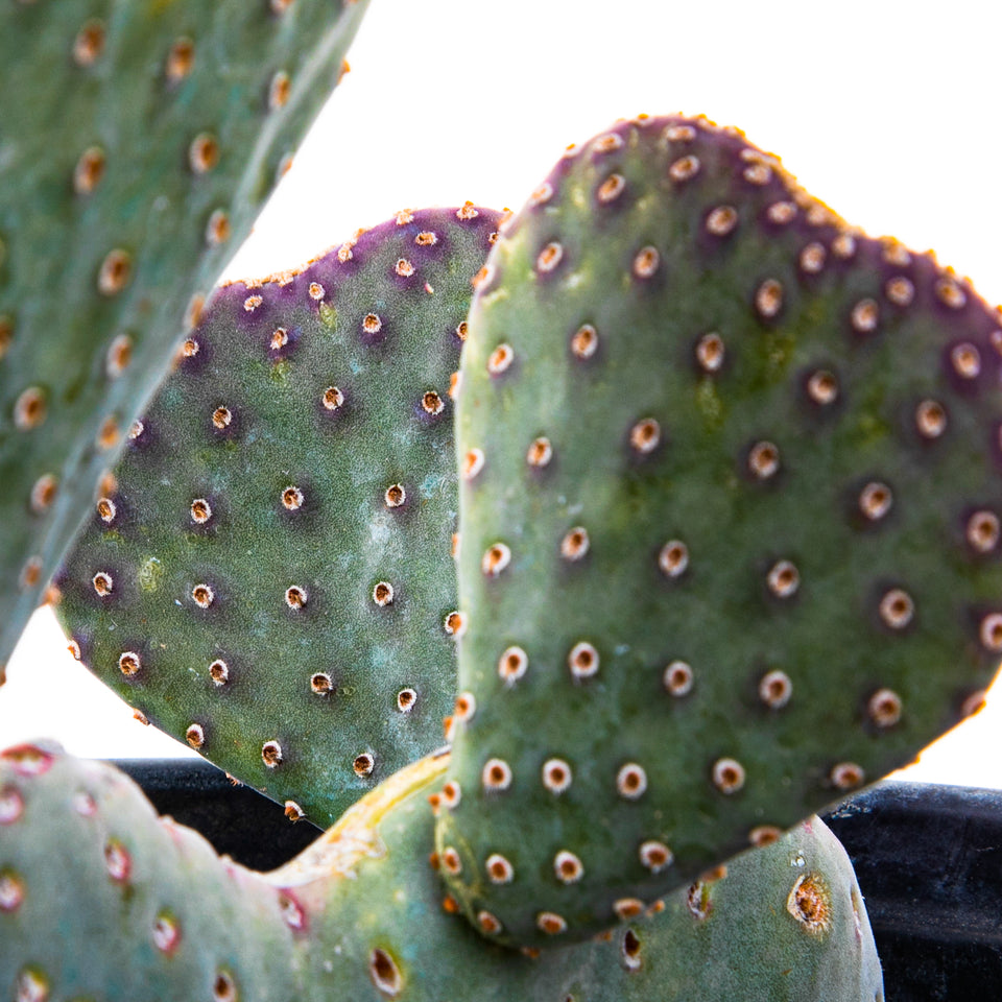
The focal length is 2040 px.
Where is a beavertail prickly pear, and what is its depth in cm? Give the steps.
Pixel: (293, 521)
Endpoints: (233, 771), (378, 225)
Apparent size = √((378 − 233)² + (771 − 225)²) = 565 px
Actual size ≈ 8.0 cm
Depth = focal length × actual size ÷ apparent size = 2040 × 8.0 ÷ 565 = 28.9 cm
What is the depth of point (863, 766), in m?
0.216
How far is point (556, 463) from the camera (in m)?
0.222
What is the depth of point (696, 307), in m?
0.218
